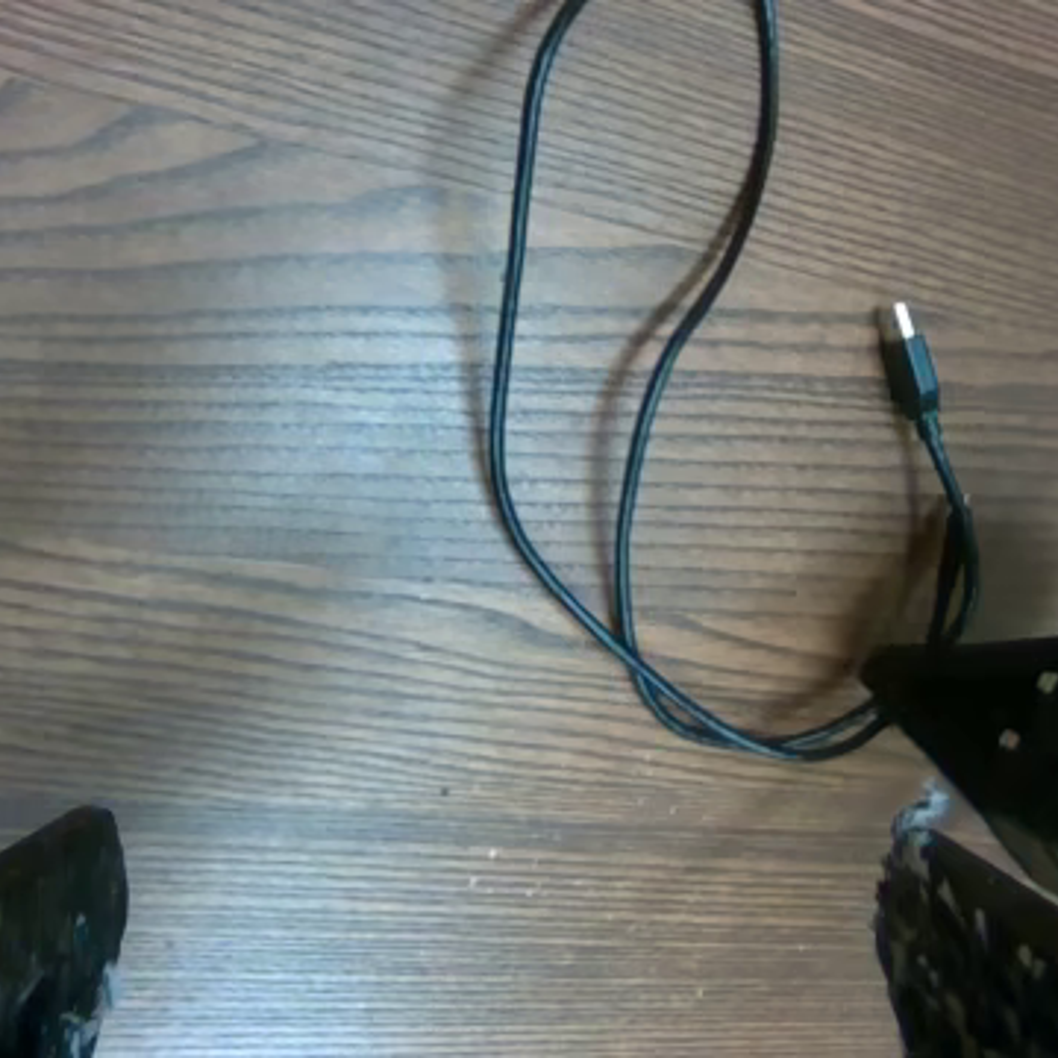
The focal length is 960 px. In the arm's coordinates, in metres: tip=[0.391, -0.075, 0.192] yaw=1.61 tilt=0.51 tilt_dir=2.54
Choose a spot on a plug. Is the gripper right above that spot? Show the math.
Plug: pixel (903, 342)
Spot straight below the gripper: (301, 607)
Offset right in the picture: about 0.208 m
Offset up in the picture: about 0.089 m
Picture right, in the arm's axes = (cos(yaw), sin(yaw)) = (cos(1.61), sin(1.61)) = (-0.039, 0.999)
Picture up, in the arm's axes = (-sin(yaw), cos(yaw)) = (-0.999, -0.039)
Move = offset right * picture right + offset up * picture up = 0.208 * (-0.039, 0.999) + 0.089 * (-0.999, -0.039) = (-0.097, 0.204) m
New position = tip + move = (0.391, -0.075) + (-0.097, 0.204) = (0.294, 0.129) m
Distance to move = sqrt((-0.097)^2 + 0.204^2) = 0.226 m
Lined up (within 0.02 m)? 0.226 >= 0.02, so no
